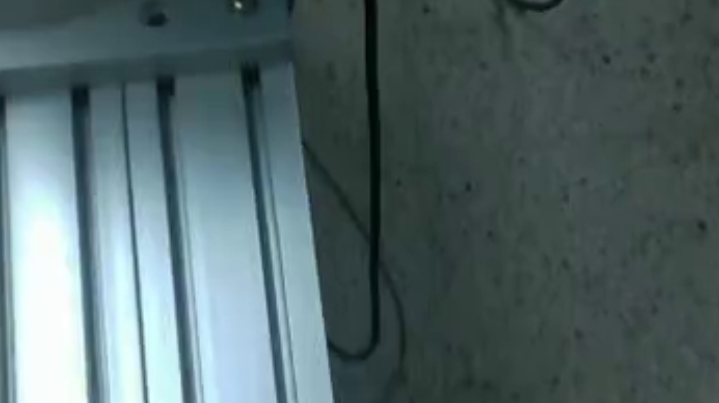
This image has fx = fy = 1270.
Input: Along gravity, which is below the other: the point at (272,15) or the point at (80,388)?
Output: The point at (80,388).
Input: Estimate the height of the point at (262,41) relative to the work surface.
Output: About 2.0 centimetres.
